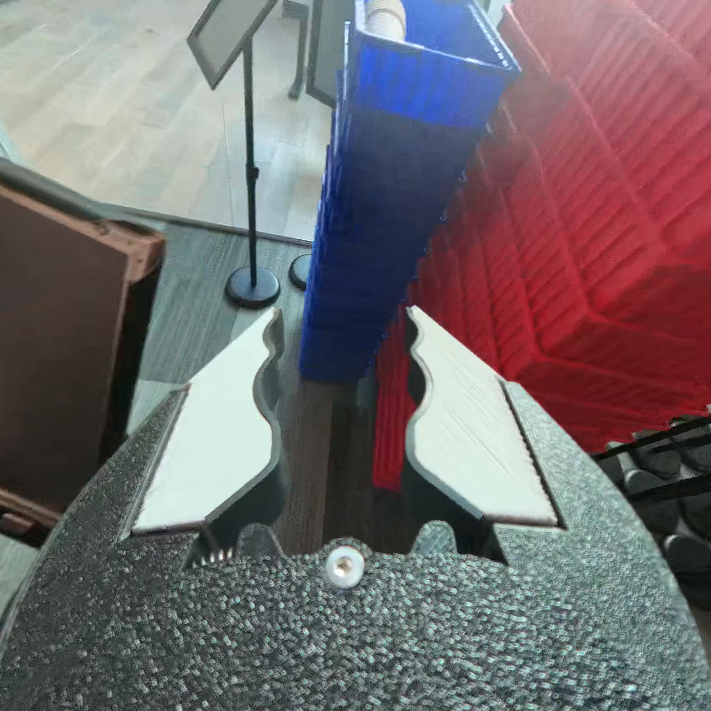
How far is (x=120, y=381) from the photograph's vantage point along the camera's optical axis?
0.252 m

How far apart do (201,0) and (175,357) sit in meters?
3.784

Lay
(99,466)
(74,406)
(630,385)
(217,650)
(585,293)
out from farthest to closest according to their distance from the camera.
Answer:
(630,385), (585,293), (99,466), (74,406), (217,650)

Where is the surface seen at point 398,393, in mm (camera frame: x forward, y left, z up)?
(1137, -137, -126)

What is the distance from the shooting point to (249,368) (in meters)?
0.098

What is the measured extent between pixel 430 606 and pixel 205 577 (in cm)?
3.2

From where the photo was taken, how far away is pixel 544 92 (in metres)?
0.585

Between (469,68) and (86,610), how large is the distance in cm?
71.9

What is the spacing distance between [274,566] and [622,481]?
1895 millimetres

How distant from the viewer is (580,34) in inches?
20.38

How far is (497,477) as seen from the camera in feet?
0.233

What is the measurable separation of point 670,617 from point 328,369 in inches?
50.88

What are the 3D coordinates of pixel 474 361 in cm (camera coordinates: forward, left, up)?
(10.5, -3.6, -0.2)

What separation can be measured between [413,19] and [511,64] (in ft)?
1.190

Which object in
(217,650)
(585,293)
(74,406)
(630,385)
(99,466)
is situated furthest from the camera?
(630,385)

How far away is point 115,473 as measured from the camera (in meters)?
0.069

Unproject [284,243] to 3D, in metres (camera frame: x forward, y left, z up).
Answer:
(1.808, 0.385, 0.591)

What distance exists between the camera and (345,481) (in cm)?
125.1

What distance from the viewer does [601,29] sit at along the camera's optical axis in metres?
0.490

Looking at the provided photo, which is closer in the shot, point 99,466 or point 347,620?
point 347,620

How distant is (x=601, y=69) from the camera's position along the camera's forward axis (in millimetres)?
472

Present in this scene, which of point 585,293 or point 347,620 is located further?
point 585,293

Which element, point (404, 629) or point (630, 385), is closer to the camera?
point (404, 629)
